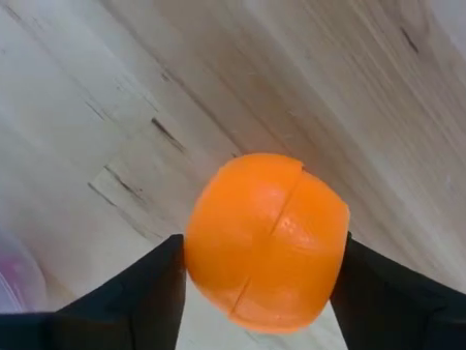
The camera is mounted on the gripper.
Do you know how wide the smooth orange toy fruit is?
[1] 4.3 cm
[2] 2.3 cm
1
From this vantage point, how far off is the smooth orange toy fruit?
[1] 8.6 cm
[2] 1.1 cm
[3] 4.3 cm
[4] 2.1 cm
1
